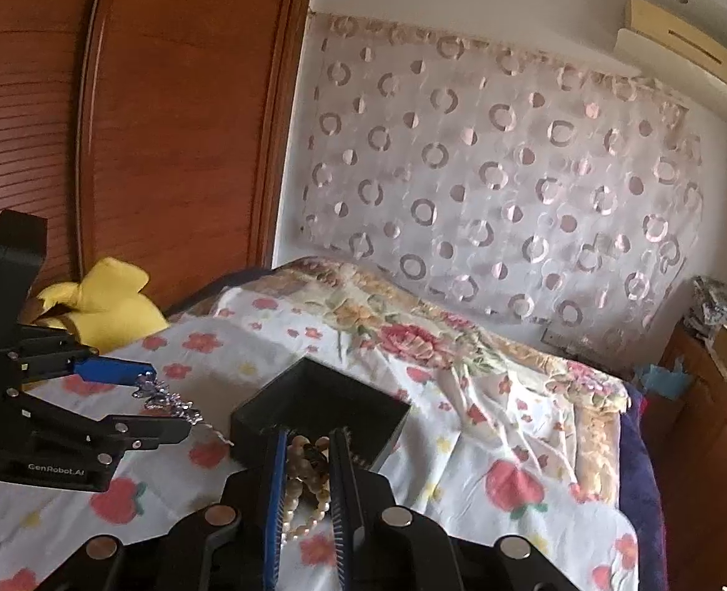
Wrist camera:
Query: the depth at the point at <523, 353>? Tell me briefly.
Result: The estimated depth of the point at <523, 353> from the camera is 1.291 m.
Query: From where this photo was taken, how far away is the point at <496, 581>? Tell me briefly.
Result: The point at <496, 581> lies at roughly 0.059 m from the camera.
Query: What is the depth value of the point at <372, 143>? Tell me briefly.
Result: Relative to the camera, the point at <372, 143> sits at a depth of 2.084 m.
